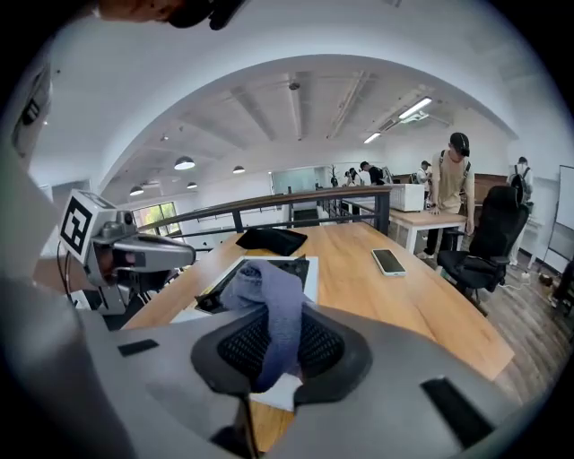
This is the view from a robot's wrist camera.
Which one is less deep in the scene, the phone at <389, 260> or the point at <195, 217>?
The phone at <389, 260>
Compare the depth of the point at <256, 151> and the stove at <299, 266>; which is closer to the camera?
The stove at <299, 266>
Let me know the depth of the point at <394, 307>.
About 24.9 cm
Can you tell how far the point at <347, 233> is from the camera?
About 73.6 cm
What's the as-the-crow-flies distance from the point at <273, 113> to the stove at <299, 266>?
About 507.2 cm
How far from the camera would you say the point at <193, 289> is?
About 41.5 cm
